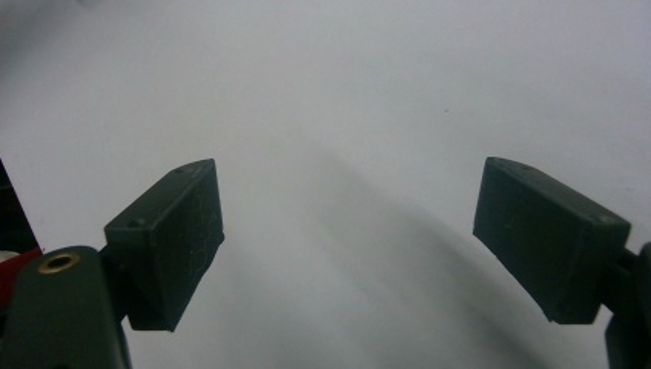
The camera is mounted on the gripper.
Q: Find the distance between pixel x=151, y=346 and the camera.
A: Approximately 14.2 centimeters
Q: Which one is closer to the lens, pixel x=490, y=335 or pixel x=215, y=349, in this image?
A: Pixel x=490, y=335
Q: Judging from the image, how far is pixel x=215, y=349 from pixel x=490, y=335?
A: Approximately 10.3 centimeters
Q: Checking: how far is pixel x=590, y=94 from my camera right now?
A: Approximately 13.6 centimeters
Q: Range to pixel x=72, y=166?
A: Approximately 20.9 centimeters
Q: Tell me the distance from the viewpoint to pixel x=260, y=80.
A: Approximately 19.5 centimeters
Q: How far is pixel x=72, y=166 to pixel x=260, y=80?
A: Approximately 13.2 centimeters
Q: What's the camera's distance to pixel x=438, y=259?
A: Approximately 12.5 centimeters
